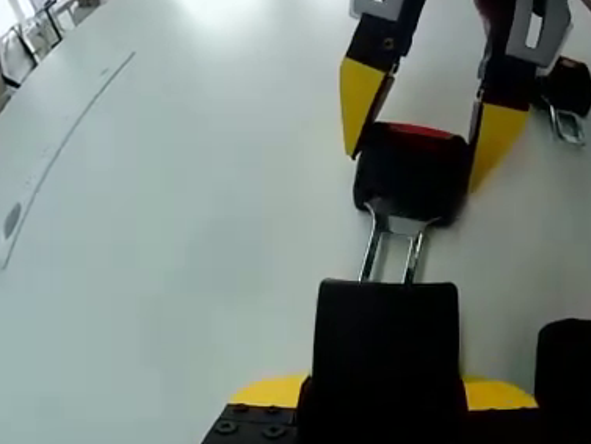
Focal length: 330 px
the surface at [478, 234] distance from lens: 13.4 cm
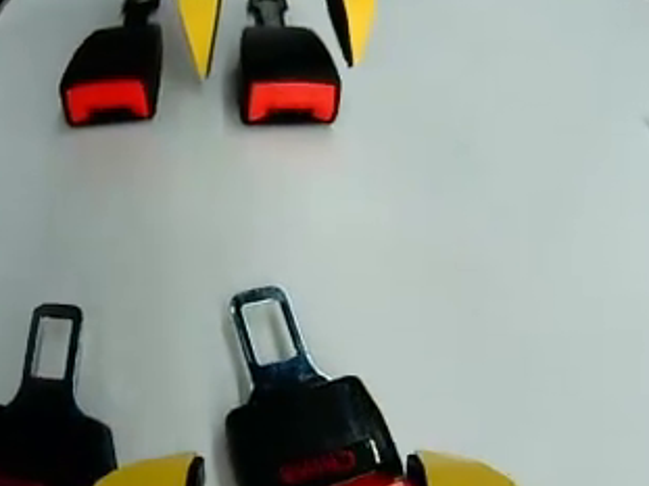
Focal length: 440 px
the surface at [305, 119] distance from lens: 22.5 cm
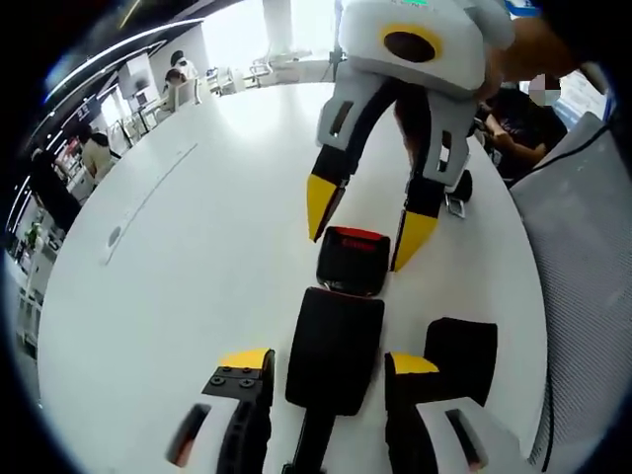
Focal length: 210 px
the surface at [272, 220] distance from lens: 18.7 cm
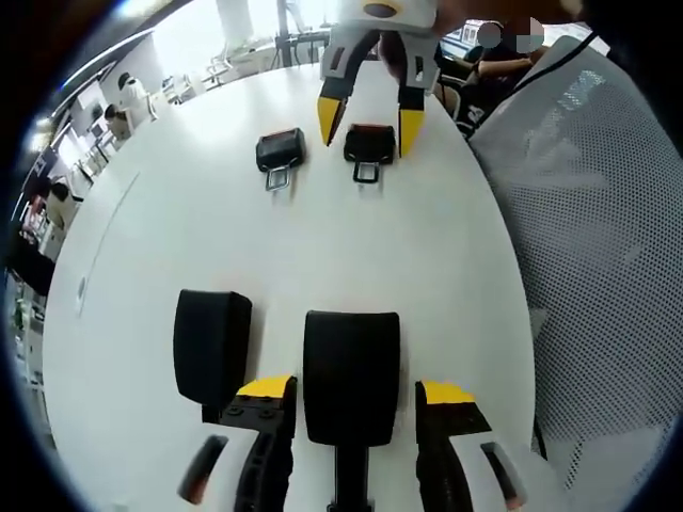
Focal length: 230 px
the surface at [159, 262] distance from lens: 15.7 cm
